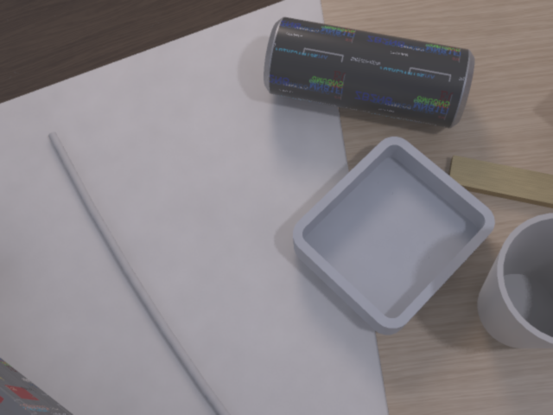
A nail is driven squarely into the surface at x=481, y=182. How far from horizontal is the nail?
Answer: ~90°.
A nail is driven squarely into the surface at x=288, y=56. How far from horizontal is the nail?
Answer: ~59°.
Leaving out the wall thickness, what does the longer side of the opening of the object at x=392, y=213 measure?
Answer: ~9.0 centimeters.
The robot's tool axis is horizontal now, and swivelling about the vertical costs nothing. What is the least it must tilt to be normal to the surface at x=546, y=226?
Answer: ~8°.
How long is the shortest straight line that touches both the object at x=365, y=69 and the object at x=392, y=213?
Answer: ~1.7 centimeters.
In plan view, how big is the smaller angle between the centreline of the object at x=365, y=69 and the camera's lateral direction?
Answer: ~14°.
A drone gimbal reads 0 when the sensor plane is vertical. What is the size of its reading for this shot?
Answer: ~70°.
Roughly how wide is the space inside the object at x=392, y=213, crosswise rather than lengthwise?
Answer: ~7.8 centimeters.
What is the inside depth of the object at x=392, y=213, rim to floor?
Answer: ~2.0 centimeters.
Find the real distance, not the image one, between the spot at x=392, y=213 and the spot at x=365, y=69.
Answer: ~9.6 centimeters.
